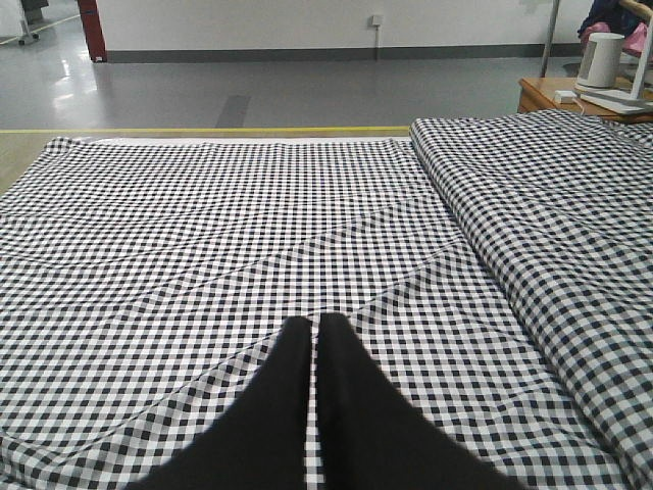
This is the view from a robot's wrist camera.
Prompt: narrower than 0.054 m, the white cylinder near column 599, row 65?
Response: No

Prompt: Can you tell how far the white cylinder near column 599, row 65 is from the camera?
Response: Somewhere near 1.82 m.

